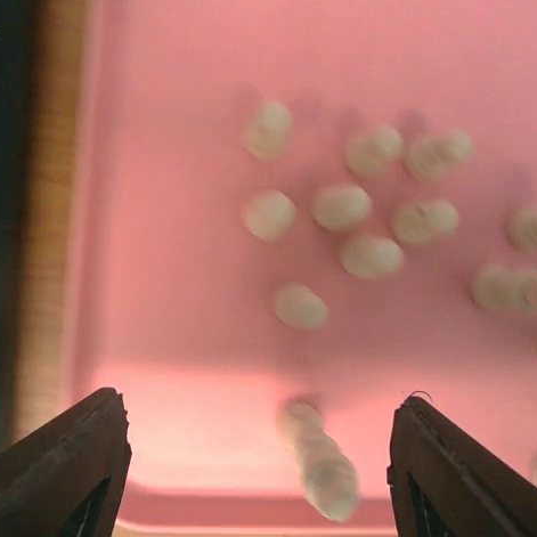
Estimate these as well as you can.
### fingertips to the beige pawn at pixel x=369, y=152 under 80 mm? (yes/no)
no

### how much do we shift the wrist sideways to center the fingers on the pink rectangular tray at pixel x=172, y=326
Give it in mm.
left by 34 mm

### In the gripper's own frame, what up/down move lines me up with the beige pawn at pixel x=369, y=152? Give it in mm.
up by 39 mm

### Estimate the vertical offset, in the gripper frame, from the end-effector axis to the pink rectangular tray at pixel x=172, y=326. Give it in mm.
down by 21 mm

